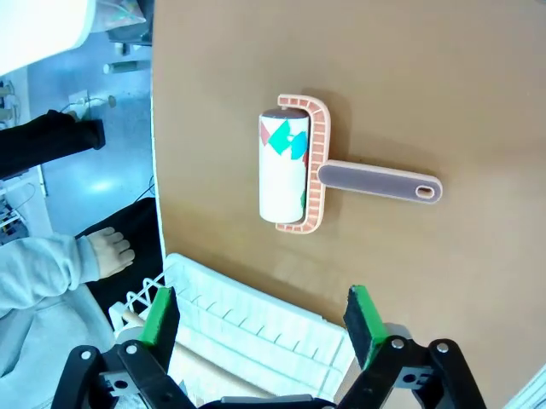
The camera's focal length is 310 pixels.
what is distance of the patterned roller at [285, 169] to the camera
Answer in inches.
It's roughly 11 inches from the lens.

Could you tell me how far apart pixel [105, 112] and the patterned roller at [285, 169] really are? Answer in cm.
Just about 144 centimetres.

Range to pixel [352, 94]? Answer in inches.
Around 10 inches.

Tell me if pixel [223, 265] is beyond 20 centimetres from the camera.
yes

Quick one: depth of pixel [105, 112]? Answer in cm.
135 centimetres from the camera.

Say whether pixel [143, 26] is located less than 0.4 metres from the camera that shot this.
no

